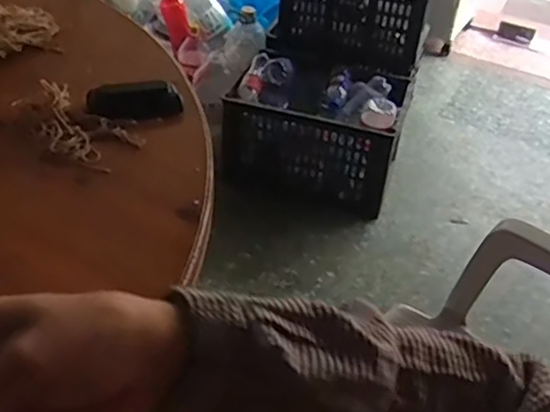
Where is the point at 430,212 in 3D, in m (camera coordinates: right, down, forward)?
(0.457, 0.019, 1.871)

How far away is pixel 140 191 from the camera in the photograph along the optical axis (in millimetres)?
624

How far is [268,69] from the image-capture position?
1.803 metres

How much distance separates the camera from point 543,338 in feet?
4.942

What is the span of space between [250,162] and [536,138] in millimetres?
1025

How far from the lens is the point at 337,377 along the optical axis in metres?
0.302

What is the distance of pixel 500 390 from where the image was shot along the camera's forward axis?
1.149 feet

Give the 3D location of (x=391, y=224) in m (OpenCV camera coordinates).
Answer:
(0.335, 0.052, 1.830)

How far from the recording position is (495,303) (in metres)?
1.648

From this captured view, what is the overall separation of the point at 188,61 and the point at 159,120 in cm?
138.4

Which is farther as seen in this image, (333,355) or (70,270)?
(70,270)

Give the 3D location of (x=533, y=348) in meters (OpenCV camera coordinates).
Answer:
(0.617, 0.339, 1.519)

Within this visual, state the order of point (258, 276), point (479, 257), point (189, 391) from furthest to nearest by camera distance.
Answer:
1. point (258, 276)
2. point (479, 257)
3. point (189, 391)

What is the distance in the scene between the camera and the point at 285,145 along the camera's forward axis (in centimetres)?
177.1

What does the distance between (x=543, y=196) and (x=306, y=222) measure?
0.721 m

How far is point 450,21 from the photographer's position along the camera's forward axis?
8.499 feet

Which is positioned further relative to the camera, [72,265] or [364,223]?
[364,223]

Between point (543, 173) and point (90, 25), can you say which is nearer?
point (90, 25)

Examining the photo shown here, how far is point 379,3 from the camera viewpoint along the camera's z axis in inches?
70.96

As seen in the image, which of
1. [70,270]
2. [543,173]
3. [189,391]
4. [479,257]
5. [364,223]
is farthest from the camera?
[543,173]

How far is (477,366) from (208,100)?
1.592 metres

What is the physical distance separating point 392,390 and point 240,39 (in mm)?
1810

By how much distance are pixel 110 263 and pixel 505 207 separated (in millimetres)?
1579
